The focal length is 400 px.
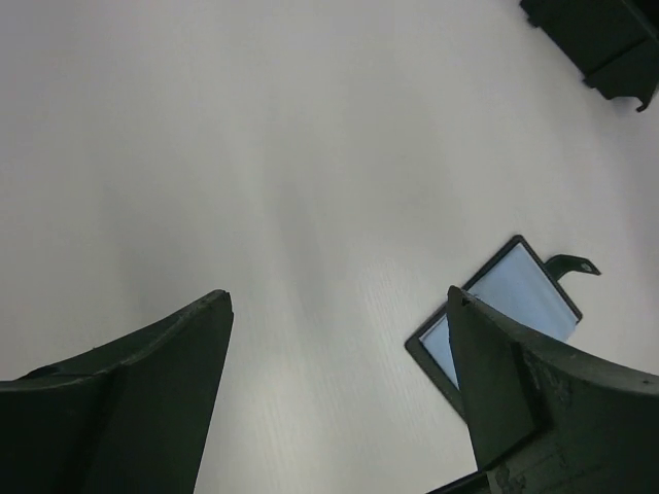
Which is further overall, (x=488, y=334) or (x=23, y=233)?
(x=23, y=233)

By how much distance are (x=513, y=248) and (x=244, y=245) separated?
0.809ft

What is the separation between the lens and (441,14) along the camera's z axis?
0.401 meters

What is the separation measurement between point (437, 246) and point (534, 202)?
0.391 ft

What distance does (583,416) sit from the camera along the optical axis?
0.064 metres

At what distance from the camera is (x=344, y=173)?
0.350 m

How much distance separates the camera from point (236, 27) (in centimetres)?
34.6

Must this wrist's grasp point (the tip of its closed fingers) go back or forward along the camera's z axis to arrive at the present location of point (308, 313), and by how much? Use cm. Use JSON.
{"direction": "forward", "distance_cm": 17.6}

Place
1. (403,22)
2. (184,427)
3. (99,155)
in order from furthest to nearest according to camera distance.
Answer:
(403,22) → (99,155) → (184,427)

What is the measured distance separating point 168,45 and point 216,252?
177mm

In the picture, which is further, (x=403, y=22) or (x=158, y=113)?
(x=403, y=22)

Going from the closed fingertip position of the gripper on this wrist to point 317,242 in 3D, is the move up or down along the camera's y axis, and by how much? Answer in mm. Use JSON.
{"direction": "up", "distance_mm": 24}

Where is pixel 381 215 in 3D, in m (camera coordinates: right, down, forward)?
(0.041, -0.028, 0.353)

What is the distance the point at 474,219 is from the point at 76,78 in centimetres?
35.2

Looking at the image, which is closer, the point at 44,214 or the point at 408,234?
the point at 44,214

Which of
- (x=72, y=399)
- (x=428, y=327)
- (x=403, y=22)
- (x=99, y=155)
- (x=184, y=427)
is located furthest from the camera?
(x=403, y=22)

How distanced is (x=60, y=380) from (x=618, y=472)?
0.090 meters

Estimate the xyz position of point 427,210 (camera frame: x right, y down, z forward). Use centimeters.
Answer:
(8.4, -3.4, 36.4)

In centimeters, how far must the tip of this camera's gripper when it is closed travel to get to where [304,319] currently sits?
18.0

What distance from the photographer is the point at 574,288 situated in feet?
1.285

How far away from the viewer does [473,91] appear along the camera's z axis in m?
0.396

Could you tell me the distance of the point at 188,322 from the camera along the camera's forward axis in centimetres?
10.8

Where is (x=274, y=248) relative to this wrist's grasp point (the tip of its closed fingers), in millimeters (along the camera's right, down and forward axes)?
(-50, -18, 177)

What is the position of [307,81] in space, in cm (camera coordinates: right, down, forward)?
(-2.4, -14.7, 35.5)

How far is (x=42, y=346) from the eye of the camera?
277 mm

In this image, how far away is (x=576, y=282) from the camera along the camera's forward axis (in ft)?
1.290

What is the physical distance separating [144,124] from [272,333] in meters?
0.194
